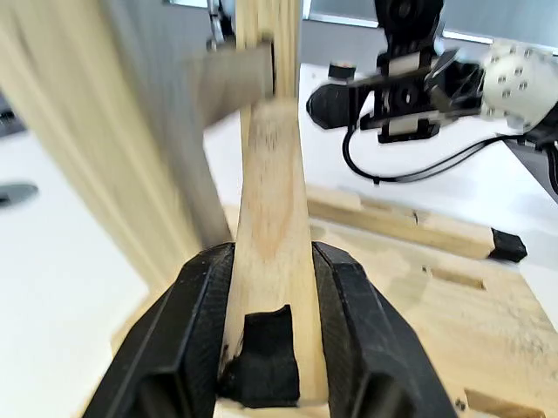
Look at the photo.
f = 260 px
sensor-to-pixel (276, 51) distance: 14.7 centimetres
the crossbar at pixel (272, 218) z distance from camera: 10.3 centimetres
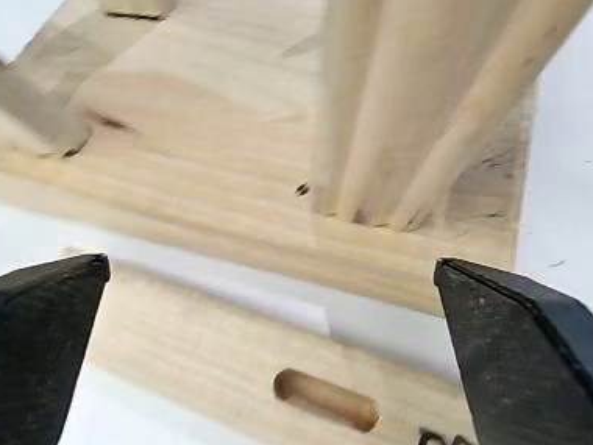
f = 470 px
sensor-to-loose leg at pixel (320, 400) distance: 14.8 centimetres
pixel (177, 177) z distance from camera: 17.9 centimetres
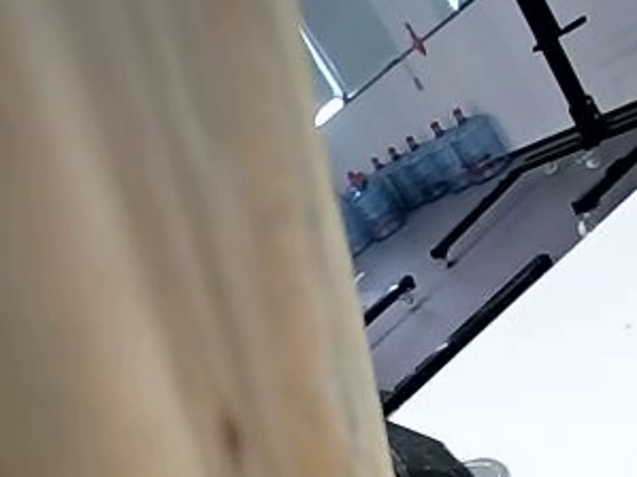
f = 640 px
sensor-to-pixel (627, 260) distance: 44.6 centimetres
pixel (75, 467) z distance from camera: 4.3 centimetres
